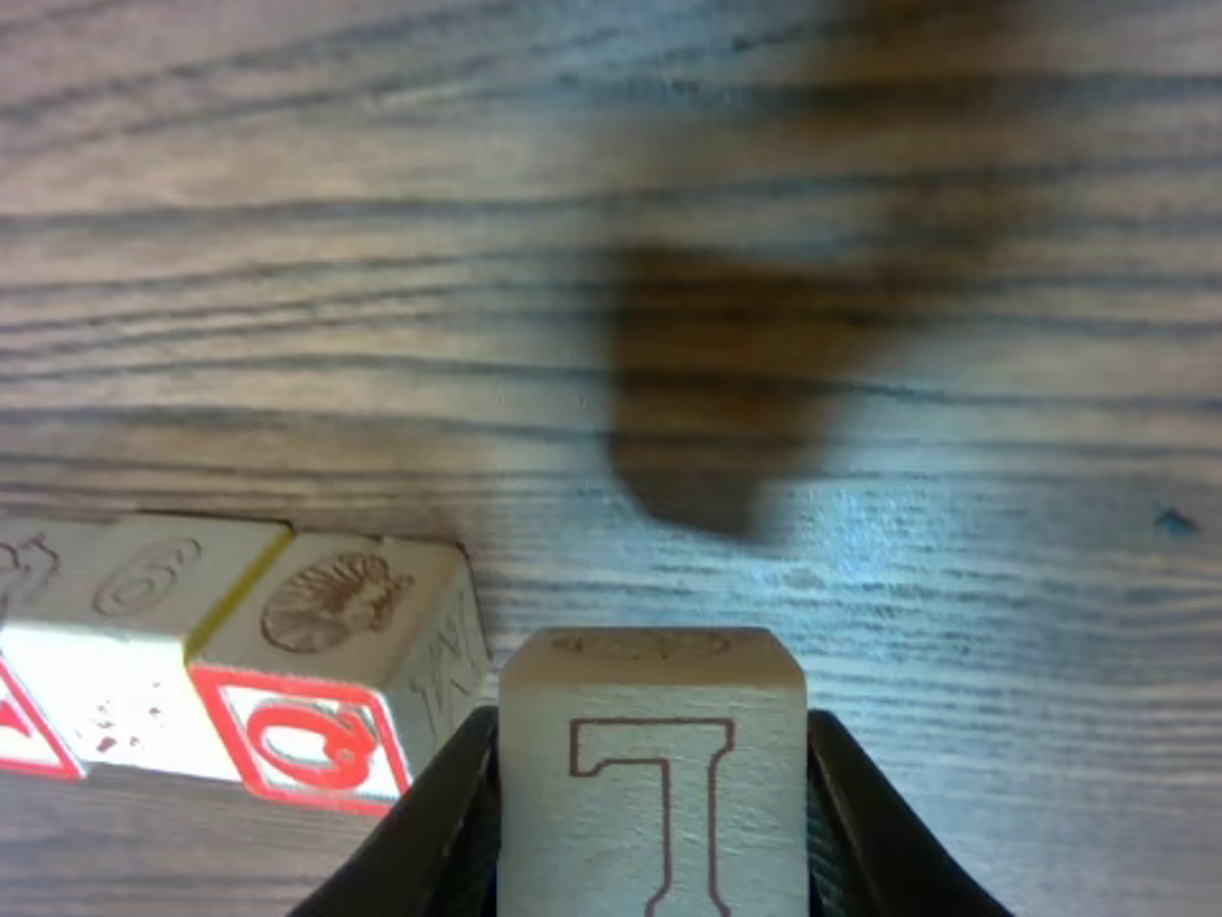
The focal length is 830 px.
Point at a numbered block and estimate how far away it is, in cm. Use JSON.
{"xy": [650, 747], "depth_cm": 8.0}
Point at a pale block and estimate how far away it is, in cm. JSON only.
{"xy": [103, 640], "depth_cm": 11.5}
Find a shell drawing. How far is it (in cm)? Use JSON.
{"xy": [339, 597], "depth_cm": 12.2}
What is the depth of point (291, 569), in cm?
12.8
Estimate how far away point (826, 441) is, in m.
0.109
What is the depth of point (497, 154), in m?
0.096
